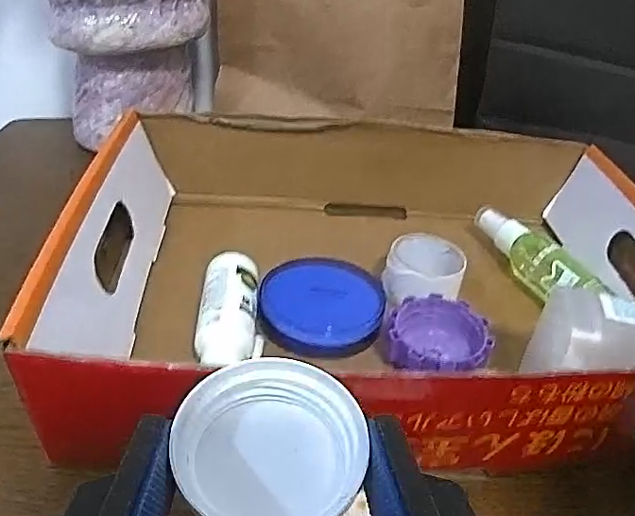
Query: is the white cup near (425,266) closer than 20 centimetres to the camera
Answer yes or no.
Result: no
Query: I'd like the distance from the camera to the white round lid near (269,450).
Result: 10.6 centimetres
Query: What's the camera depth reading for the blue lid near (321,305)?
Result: 29.2 centimetres
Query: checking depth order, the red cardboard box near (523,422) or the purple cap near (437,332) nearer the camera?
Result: the red cardboard box
